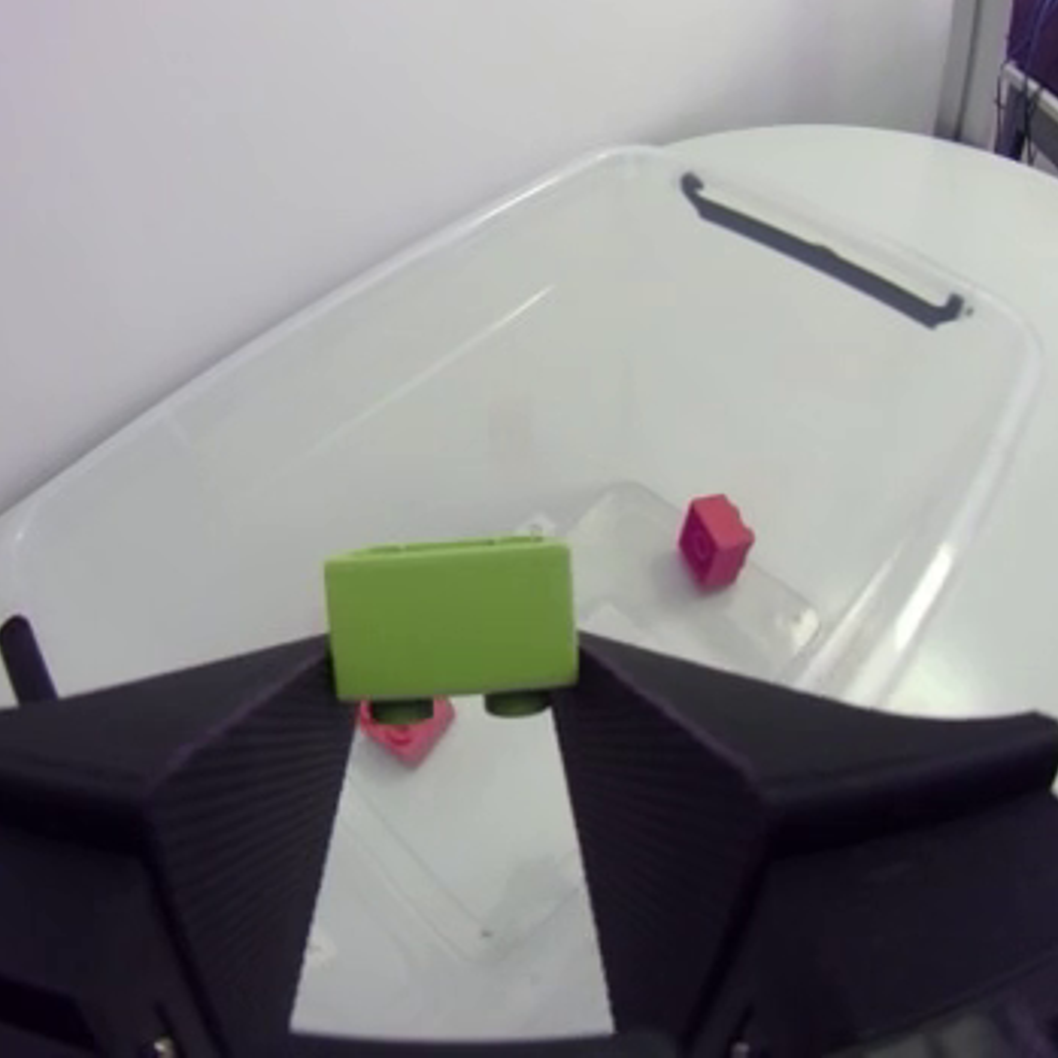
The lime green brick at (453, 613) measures 0.020 m across.
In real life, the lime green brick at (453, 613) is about 0.031 m long.
